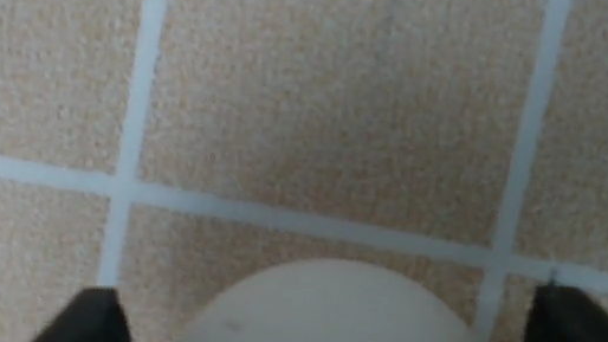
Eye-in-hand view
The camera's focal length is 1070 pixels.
Tell me the distance from the viewpoint to the spot at 32,281. Measure in inches. Round it. Digits only. -> 5
How far back from the lens is the spot at 173,249 (inches)? Round it. Digits only. -> 5
the camera and the spot at 545,153 less than 12in apart? -> yes
Need depth of the spot at 188,26 from the camera. Measure in inches. Round it. Digits only. -> 5
What's the 3D distance the spot at 383,13 to the spot at 32,281 (inches)? Round it. Digits only. -> 2
Depth to the spot at 383,13, please. Measure in inches. Round it. Digits only. -> 5
Let me know whether the spot at 97,202 is farther from the camera than 4in. -> yes
